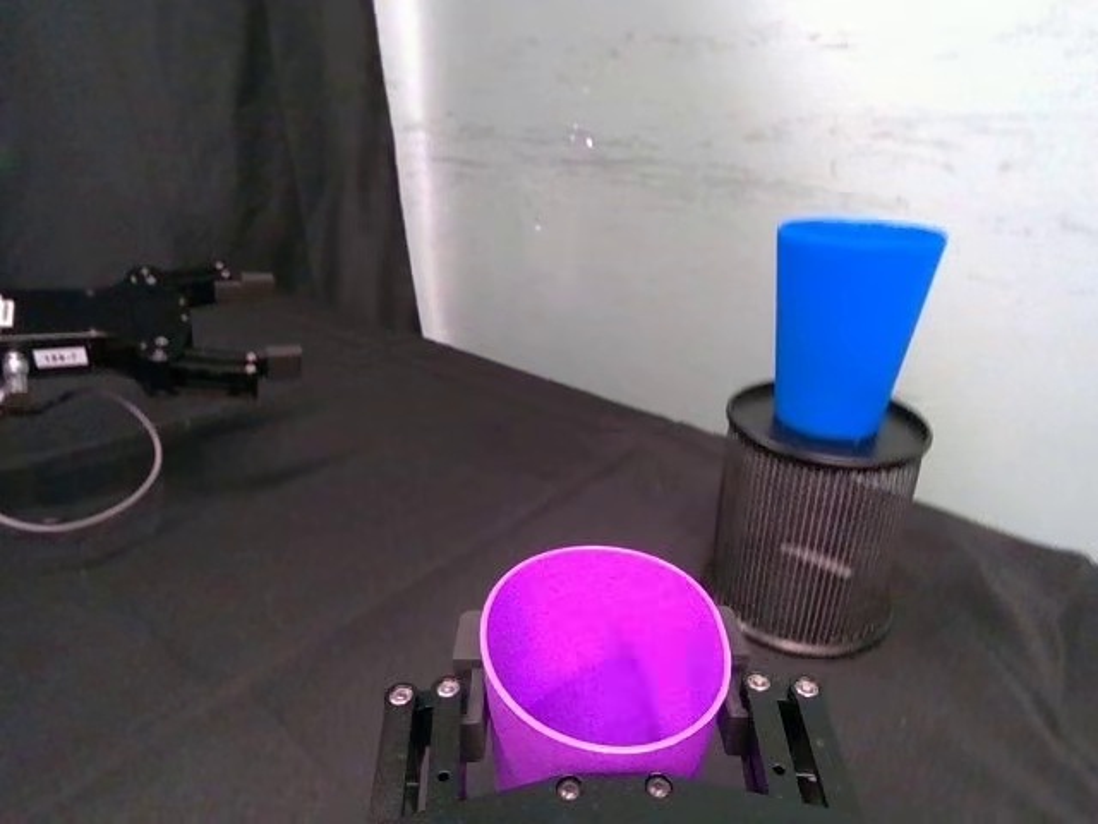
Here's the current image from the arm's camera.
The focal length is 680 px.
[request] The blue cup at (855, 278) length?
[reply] The physical length of the blue cup at (855, 278) comes to roughly 0.094 m.
